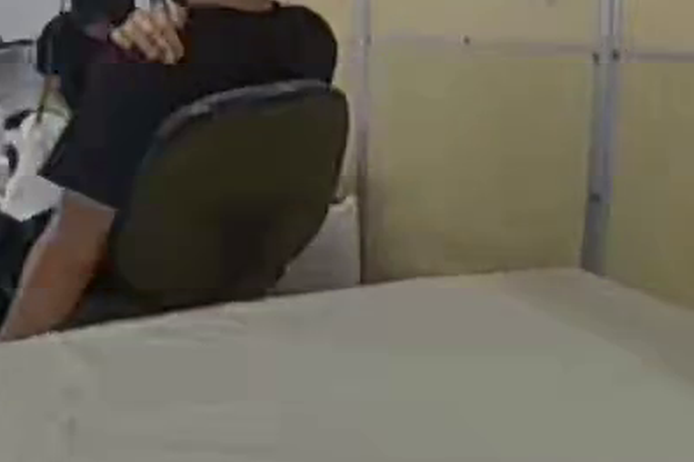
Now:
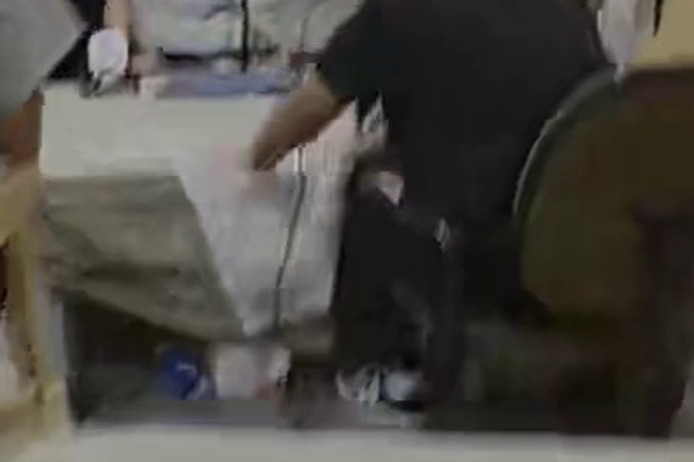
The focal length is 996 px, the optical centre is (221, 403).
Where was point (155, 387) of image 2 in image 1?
out of view
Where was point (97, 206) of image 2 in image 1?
out of view
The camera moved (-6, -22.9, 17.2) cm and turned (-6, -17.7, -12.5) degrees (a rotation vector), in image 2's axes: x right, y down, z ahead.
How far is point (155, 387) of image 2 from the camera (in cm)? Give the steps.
Same point in image 1: out of view, so can't triangulate
Depth by eye ≈ 203.7 cm
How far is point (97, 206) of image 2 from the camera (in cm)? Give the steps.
Same point in image 1: out of view, so can't triangulate
Depth by eye ≈ 182.1 cm
